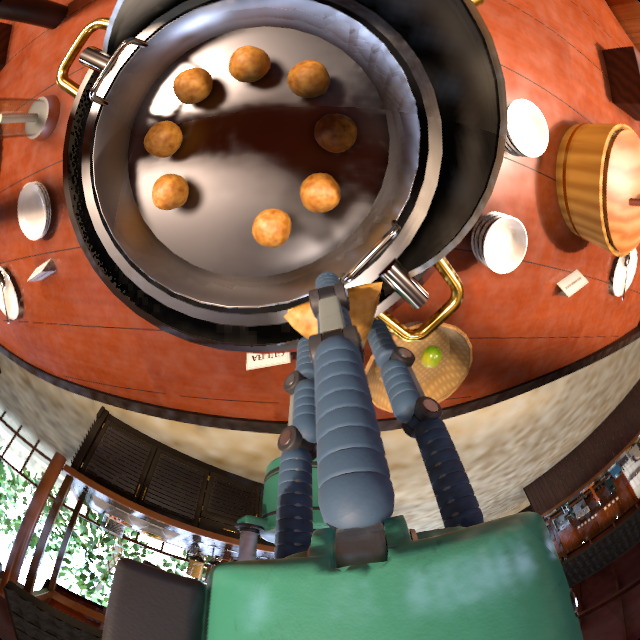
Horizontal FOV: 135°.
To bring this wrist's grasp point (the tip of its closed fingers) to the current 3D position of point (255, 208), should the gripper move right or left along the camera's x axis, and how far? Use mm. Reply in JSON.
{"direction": "left", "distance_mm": 79}

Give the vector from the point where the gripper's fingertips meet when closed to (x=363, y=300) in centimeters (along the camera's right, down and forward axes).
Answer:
(1.4, -1.8, -1.0)

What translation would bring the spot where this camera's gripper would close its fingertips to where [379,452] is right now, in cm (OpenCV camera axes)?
(0.0, 2.2, -12.3)

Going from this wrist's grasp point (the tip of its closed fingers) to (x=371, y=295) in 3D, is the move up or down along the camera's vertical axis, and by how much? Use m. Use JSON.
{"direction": "up", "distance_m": 0.022}

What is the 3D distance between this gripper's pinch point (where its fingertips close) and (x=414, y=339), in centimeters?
15.5

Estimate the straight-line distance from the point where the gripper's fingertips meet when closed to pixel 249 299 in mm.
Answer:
128

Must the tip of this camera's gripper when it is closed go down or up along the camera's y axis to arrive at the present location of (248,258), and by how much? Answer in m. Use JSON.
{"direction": "up", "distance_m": 0.073}

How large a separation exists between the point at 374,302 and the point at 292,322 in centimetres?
5.3

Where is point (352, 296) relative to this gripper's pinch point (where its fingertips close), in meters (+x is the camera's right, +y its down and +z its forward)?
(0.007, -0.021, -0.009)

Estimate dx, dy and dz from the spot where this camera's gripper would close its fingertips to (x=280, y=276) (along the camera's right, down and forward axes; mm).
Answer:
(-56, -54, 115)

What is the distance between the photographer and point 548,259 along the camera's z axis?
51.3 cm

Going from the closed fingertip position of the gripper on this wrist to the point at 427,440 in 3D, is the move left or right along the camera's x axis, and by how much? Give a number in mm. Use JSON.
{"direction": "right", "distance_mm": 35}

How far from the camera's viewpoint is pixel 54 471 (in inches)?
93.87

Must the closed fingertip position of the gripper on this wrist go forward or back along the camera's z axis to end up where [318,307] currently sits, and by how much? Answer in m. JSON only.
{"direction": "back", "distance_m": 0.047}

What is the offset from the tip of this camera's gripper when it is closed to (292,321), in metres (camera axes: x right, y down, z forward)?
(-0.030, -0.006, -0.002)

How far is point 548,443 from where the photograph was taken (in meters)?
2.839

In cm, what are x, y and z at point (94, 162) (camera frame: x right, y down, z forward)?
(-22.5, -15.7, 17.2)

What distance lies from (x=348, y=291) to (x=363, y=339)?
3.4 cm

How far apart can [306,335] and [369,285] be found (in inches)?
2.02

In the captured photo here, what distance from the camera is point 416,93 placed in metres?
0.175
